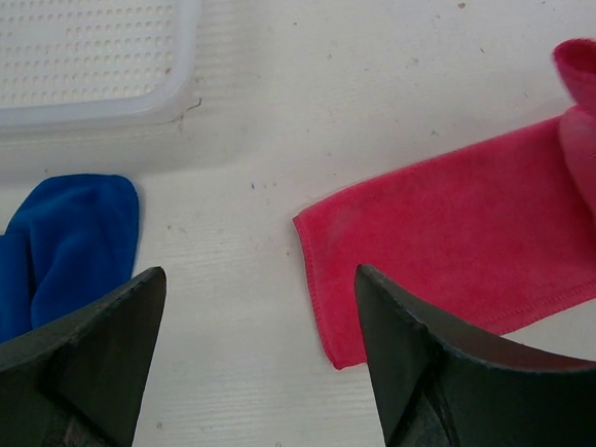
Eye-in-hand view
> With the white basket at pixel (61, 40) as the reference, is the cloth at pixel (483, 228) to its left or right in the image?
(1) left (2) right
(2)
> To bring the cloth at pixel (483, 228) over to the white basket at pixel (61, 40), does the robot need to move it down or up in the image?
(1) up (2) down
(1)
